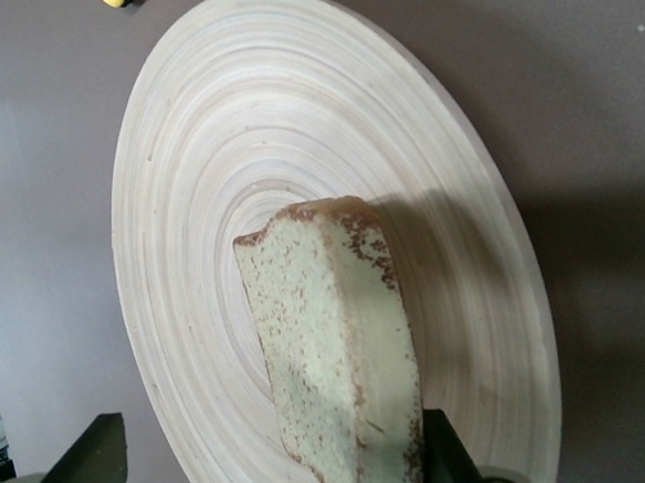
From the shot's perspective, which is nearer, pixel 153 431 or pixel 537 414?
pixel 537 414

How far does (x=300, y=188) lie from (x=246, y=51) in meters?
0.07

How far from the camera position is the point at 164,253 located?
1.085ft

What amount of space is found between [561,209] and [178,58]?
195 millimetres

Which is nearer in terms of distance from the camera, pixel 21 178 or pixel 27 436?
pixel 21 178

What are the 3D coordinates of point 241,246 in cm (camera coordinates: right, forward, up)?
(-4.0, 24.7, -0.3)

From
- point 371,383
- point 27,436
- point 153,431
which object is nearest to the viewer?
point 371,383

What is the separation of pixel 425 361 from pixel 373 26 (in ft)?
0.39

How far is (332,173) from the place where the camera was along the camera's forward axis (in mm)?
214

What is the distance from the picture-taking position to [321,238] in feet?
0.50

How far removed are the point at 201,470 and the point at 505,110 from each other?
284 millimetres

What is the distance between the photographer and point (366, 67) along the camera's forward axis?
0.562 feet

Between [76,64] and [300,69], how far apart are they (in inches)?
13.58

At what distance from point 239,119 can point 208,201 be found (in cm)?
6.3

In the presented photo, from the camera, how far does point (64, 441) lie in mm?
773

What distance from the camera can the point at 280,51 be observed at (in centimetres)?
20.7

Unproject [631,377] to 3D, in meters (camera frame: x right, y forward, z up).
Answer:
(0.103, 0.168, -0.045)

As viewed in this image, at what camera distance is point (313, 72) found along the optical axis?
0.20m

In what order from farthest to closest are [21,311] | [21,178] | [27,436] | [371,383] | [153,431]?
[27,436]
[21,311]
[21,178]
[153,431]
[371,383]

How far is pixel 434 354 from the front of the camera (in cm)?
18.1

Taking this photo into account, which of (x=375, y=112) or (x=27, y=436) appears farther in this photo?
(x=27, y=436)

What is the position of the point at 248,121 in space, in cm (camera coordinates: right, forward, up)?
(-3.7, 24.8, 6.1)

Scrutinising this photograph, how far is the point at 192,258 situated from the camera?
31.8 centimetres
